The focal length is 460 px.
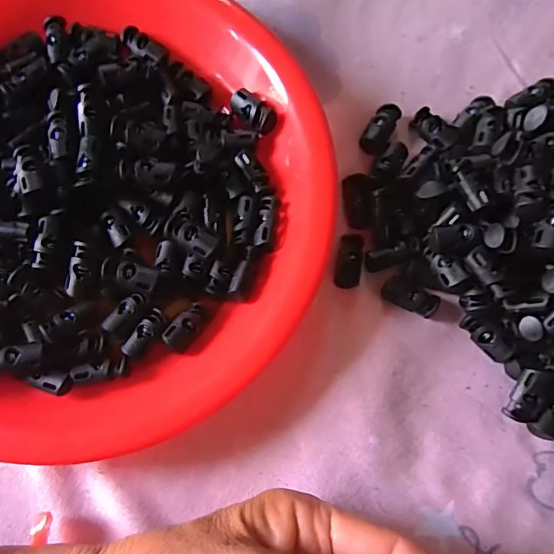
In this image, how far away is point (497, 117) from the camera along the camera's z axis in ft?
0.90

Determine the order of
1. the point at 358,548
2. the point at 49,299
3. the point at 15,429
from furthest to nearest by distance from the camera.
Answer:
the point at 49,299
the point at 15,429
the point at 358,548

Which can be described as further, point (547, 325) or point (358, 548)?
point (547, 325)

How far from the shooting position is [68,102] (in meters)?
0.23

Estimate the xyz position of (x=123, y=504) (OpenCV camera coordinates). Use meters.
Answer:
(-0.072, 0.108, 0.194)

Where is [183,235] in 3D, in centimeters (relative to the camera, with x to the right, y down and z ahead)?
(-4.6, -1.9, 22.2)

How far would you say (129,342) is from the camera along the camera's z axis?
0.697 ft

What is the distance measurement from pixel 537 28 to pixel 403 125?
11.0 cm

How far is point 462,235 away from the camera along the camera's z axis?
9.43 inches

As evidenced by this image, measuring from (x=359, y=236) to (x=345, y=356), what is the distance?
6.5 centimetres

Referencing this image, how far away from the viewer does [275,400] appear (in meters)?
0.22

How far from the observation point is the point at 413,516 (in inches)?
8.45

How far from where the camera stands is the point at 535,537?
8.55 inches

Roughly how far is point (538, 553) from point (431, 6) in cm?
30.8

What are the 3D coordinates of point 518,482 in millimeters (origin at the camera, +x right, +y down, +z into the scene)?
(115, 101, 224)

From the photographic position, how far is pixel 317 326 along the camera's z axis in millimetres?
230

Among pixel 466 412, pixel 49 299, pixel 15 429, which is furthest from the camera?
pixel 466 412

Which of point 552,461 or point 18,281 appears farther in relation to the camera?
point 552,461

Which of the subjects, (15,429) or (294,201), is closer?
(15,429)

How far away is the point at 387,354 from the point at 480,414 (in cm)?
5.4

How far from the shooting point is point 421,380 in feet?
0.78

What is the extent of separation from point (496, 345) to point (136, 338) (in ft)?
0.58

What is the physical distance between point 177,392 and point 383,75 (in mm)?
219
